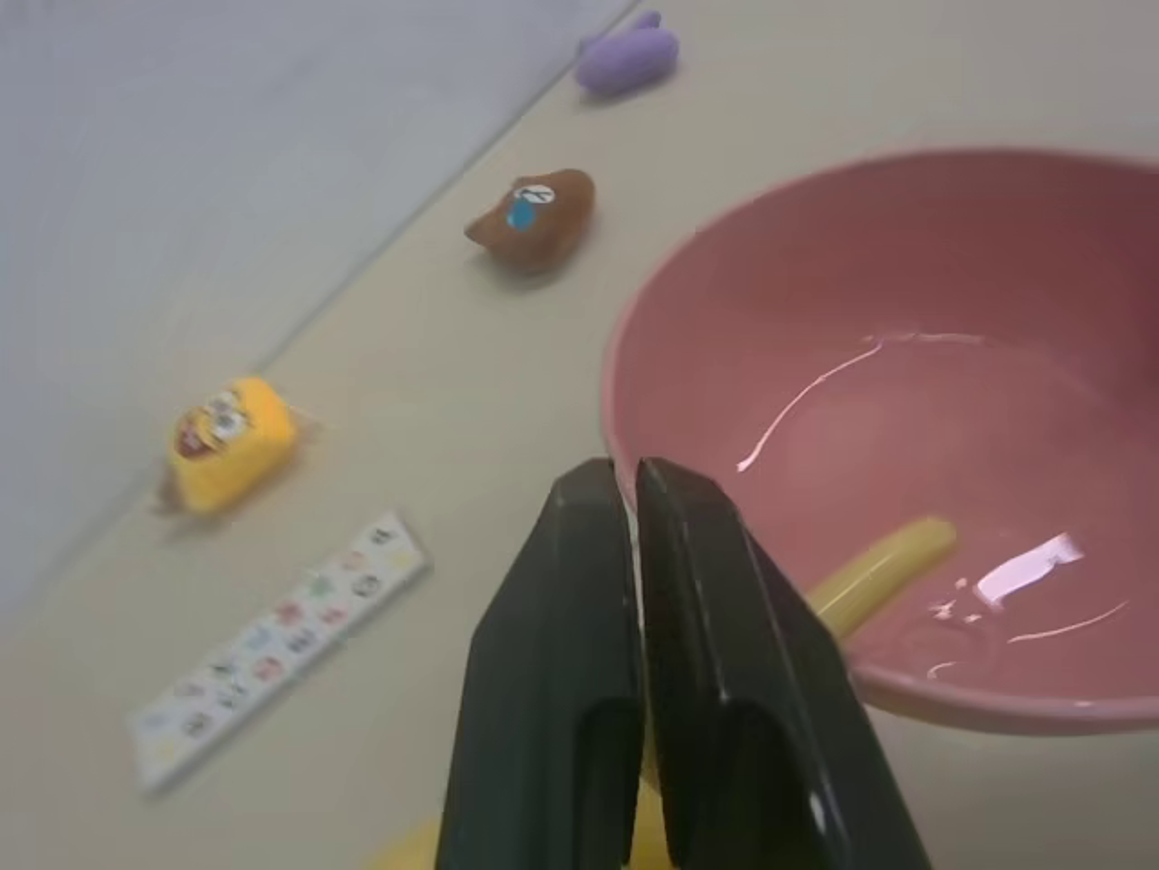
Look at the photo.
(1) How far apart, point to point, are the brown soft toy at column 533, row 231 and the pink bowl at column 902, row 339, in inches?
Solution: roughly 13.6 in
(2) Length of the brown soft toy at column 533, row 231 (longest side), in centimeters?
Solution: roughly 9.3 cm
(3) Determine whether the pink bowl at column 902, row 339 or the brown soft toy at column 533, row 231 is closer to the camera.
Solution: the pink bowl
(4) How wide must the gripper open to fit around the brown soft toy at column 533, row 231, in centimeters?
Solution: roughly 6.6 cm
